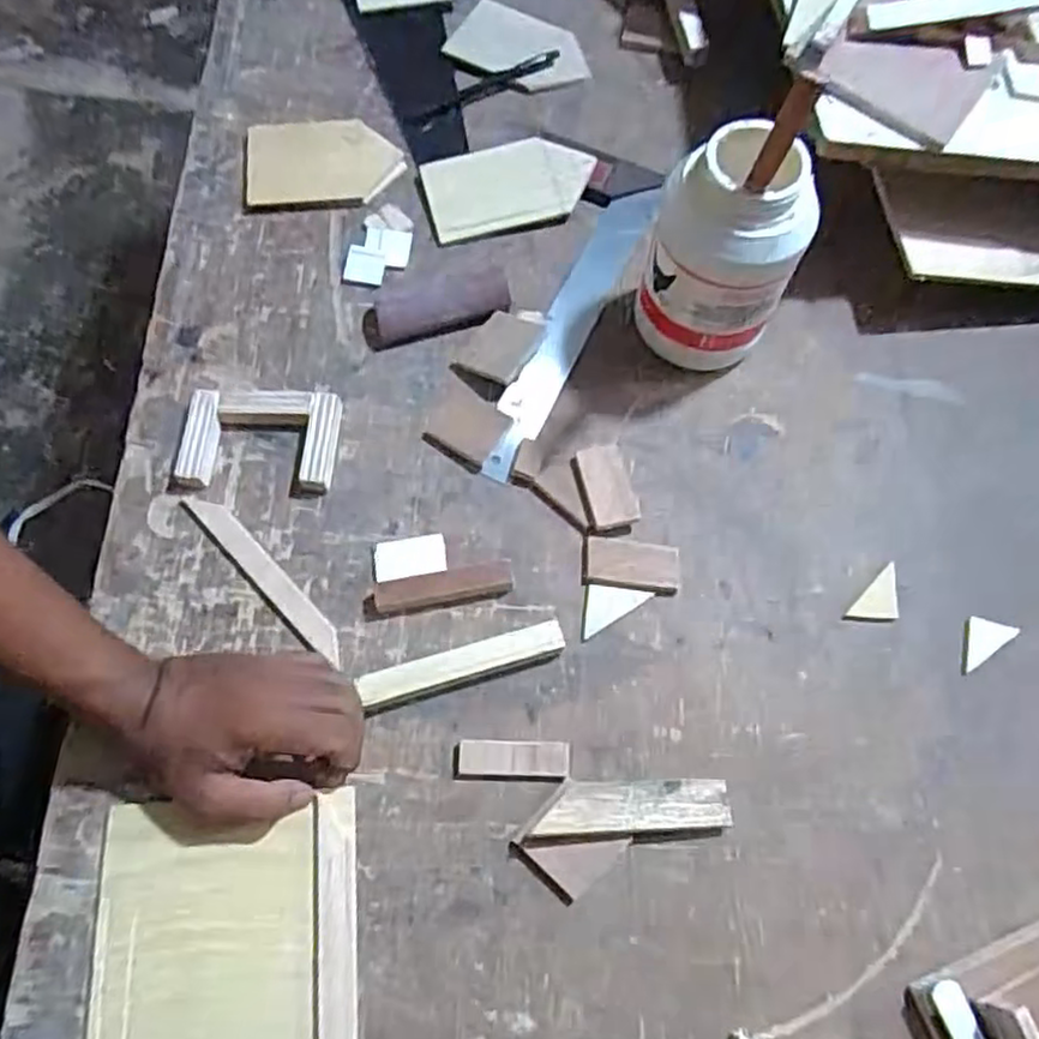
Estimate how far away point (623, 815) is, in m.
0.47
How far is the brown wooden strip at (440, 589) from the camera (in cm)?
53.0
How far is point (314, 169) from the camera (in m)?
0.67
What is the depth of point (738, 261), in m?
0.51
